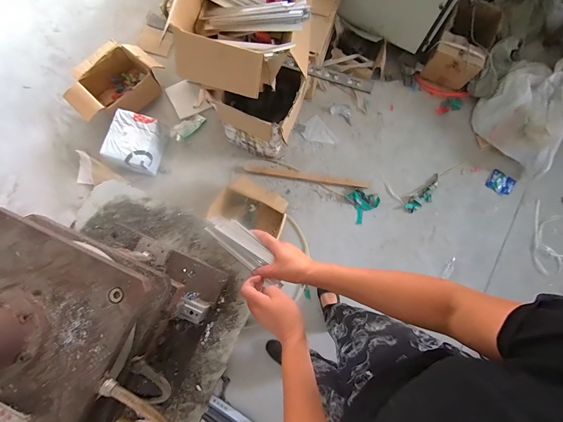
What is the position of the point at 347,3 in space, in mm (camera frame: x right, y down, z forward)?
(345, -1078, 1458)

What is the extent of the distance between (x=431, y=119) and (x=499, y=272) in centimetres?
89.0

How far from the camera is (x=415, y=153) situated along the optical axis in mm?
1565

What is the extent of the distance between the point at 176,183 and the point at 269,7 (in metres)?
0.916

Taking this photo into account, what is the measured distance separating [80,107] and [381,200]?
1634 mm

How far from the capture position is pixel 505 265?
1423mm

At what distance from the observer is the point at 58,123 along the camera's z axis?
5.222 feet

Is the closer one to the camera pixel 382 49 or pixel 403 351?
pixel 403 351

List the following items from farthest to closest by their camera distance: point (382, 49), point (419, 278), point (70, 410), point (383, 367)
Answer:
point (382, 49), point (383, 367), point (419, 278), point (70, 410)

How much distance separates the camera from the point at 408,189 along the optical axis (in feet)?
4.905

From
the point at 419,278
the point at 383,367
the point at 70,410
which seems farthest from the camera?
the point at 383,367

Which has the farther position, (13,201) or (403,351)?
(13,201)

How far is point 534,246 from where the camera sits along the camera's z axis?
1429 millimetres

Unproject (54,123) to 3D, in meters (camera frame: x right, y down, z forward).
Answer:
(-1.290, -0.499, 1.590)

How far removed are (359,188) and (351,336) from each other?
970 mm

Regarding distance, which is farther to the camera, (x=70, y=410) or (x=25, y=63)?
(x=25, y=63)

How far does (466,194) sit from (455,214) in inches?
4.95

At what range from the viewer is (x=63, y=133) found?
157.7cm

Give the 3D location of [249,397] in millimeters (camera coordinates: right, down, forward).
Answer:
(-151, 870, 1306)

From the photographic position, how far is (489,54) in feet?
4.753

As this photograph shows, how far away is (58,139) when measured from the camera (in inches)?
61.95

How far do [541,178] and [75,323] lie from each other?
1.956 meters

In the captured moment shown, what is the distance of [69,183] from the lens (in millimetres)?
1510
